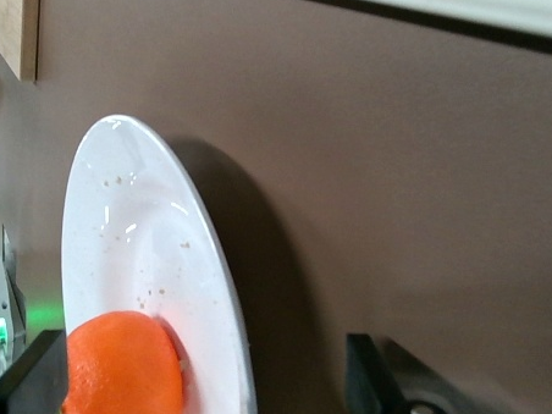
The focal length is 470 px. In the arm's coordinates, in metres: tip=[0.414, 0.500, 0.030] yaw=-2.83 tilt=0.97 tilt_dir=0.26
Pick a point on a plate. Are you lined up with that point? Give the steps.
Plate: pixel (142, 249)
Where the gripper would land if it went straight down: (294, 318)
Offset right in the image: about -0.123 m
Offset up in the image: about 0.005 m
Image right, in the arm's axes = (cos(yaw), sin(yaw)) = (cos(-2.83), sin(-2.83)) = (-0.952, -0.307)
Image up, in the arm's axes = (-sin(yaw), cos(yaw)) = (0.307, -0.952)
Move = offset right * image right + offset up * image up = -0.123 * (-0.952, -0.307) + 0.005 * (0.307, -0.952) = (0.119, 0.033) m
Goal = tip + move = (0.414, 0.500) + (0.119, 0.033) = (0.533, 0.533) m
Distance to move = sqrt(0.119^2 + 0.033^2) = 0.123 m
Lined up (within 0.02 m)? 0.123 >= 0.02, so no
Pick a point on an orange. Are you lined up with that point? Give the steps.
Orange: pixel (122, 407)
Where the gripper would land if it went straight down: (294, 318)
Offset right in the image: about -0.060 m
Offset up in the image: about -0.048 m
Image right, in the arm's axes = (cos(yaw), sin(yaw)) = (cos(-2.83), sin(-2.83)) = (-0.952, -0.307)
Image up, in the arm's axes = (-sin(yaw), cos(yaw)) = (0.307, -0.952)
Move = offset right * image right + offset up * image up = -0.060 * (-0.952, -0.307) + (-0.048) * (0.307, -0.952) = (0.042, 0.064) m
Goal = tip + move = (0.414, 0.500) + (0.042, 0.064) = (0.456, 0.564) m
Distance to move = sqrt(0.042^2 + 0.064^2) = 0.077 m
Lined up (within 0.02 m)? 0.077 >= 0.02, so no
